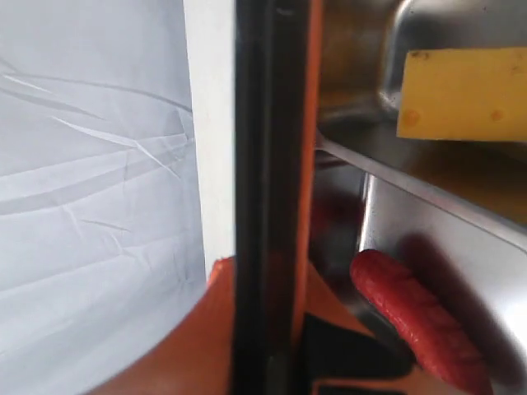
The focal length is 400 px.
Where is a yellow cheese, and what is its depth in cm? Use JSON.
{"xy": [462, 94], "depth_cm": 14.7}
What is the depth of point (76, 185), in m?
0.524
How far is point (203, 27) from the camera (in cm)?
42.6
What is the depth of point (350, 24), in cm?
20.2
